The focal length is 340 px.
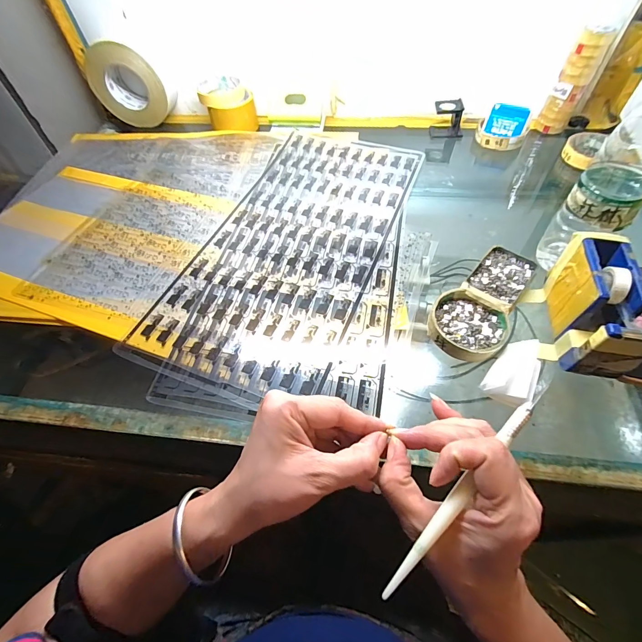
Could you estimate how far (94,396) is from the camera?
0.579 meters

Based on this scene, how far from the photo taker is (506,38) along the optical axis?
24.82 inches

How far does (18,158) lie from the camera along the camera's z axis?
1039 mm

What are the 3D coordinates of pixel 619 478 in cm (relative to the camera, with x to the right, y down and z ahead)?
(26.6, 14.0, 30.6)

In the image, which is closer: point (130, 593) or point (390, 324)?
point (130, 593)

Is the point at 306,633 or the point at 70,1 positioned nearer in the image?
the point at 306,633

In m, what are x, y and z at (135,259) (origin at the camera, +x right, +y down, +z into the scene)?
(-0.258, -0.086, 0.477)

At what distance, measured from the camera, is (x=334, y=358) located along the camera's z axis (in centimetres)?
36.8

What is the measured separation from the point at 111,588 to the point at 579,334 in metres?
0.449

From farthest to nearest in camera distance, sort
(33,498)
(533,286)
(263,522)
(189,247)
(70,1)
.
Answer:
(33,498) > (70,1) > (189,247) > (533,286) > (263,522)

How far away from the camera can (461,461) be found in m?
0.191

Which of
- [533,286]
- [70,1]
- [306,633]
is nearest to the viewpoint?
[306,633]

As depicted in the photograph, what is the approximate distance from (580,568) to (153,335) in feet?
3.861

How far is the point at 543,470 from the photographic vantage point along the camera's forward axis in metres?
0.312

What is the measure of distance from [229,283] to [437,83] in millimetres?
590

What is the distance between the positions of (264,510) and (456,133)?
69.0 centimetres

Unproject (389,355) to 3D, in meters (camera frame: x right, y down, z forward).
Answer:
(0.073, 0.037, 0.366)

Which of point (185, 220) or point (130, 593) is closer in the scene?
point (130, 593)

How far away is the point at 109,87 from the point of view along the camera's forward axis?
662 mm

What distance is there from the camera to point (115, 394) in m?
0.581

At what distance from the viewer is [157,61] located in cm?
67.1

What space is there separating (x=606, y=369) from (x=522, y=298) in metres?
0.124

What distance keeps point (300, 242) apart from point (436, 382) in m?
0.263
